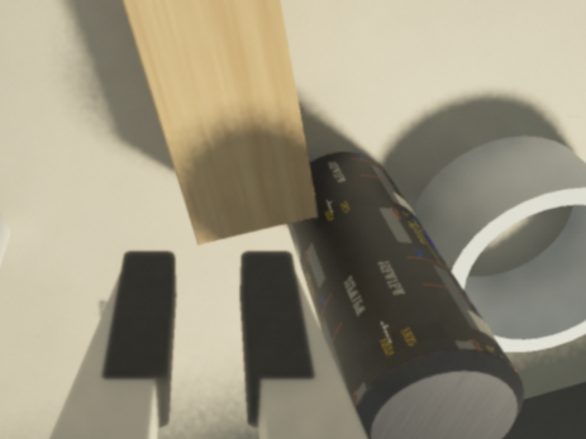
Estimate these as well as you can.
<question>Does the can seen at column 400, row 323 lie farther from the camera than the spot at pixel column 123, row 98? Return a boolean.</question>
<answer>false</answer>
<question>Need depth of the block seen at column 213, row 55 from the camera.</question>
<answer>20.9 cm</answer>
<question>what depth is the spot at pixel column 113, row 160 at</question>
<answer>27.9 cm</answer>
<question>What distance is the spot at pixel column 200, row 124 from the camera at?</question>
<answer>22.2 cm</answer>
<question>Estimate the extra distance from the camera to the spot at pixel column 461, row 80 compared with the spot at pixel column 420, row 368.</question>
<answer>10.0 cm</answer>
